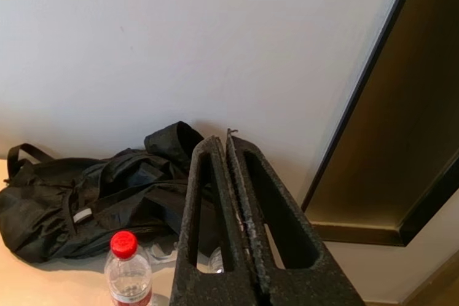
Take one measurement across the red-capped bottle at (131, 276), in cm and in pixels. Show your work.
Real span: about 6.0 cm
Edges: (108, 282), (151, 272)
Span in pixels = sqrt((151 - 108)^2 + (282 - 272)^2) = 44 px
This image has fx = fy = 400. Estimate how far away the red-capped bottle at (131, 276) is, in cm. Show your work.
Distance from the camera = focal length * real span / span in pixels = 400 * 6.0 / 44 = 54.5 cm
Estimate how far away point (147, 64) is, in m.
0.67
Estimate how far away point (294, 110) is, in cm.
71.2
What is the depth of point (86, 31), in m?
0.63
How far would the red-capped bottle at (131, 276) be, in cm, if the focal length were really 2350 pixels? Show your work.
Distance from the camera = focal length * real span / span in pixels = 2350 * 6.0 / 44 = 320.5 cm
